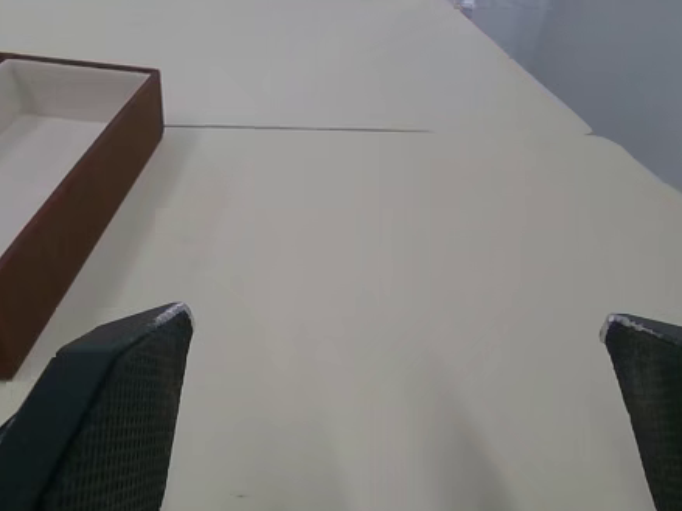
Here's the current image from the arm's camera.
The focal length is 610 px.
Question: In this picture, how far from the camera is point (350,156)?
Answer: 305 millimetres

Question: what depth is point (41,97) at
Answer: 292 millimetres

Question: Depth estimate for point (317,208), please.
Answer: 260 millimetres

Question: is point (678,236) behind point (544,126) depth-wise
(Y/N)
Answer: N

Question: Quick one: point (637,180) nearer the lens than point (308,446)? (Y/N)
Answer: N

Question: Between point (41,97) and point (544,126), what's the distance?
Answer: 277 millimetres

